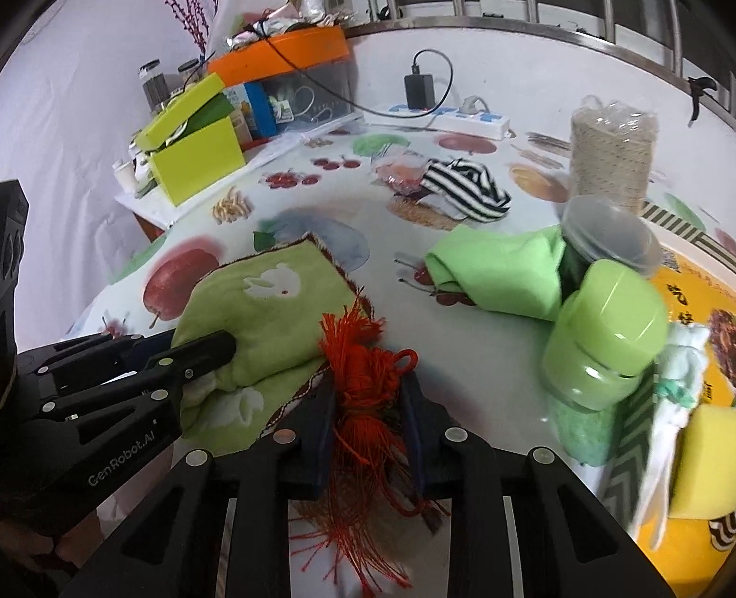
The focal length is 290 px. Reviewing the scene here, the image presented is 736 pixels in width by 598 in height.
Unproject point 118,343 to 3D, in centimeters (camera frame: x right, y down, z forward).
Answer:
(-13.4, 2.3, 11.2)

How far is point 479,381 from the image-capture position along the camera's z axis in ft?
0.447

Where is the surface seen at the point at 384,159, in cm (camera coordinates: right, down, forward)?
(1.5, -12.4, 23.9)

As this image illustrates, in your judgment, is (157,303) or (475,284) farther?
(157,303)

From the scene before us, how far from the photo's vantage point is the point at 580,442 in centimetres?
10.2

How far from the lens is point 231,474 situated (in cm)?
6.1

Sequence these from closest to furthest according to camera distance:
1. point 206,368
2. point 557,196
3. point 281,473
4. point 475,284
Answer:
point 281,473 → point 206,368 → point 475,284 → point 557,196

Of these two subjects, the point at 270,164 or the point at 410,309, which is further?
the point at 270,164

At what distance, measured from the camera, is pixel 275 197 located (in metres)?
0.293

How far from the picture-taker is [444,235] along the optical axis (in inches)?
8.45

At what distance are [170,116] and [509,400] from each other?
1.693 feet

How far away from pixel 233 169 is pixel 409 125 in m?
0.303

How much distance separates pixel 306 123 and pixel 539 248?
21.51 inches

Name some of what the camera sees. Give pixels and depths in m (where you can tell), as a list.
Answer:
- yellow sponge [709, 463]
- folded light green cloth [496, 273]: 0.150 m
- red tassel [363, 373]: 0.111 m
- tall wrapped roll [609, 155]
- striped black-and-white cloth [467, 188]: 0.208 m

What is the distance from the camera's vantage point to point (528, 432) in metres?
0.113

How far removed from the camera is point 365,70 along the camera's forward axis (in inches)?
19.68

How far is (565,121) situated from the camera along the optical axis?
1.148 feet

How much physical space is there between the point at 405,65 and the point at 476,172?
0.443 m
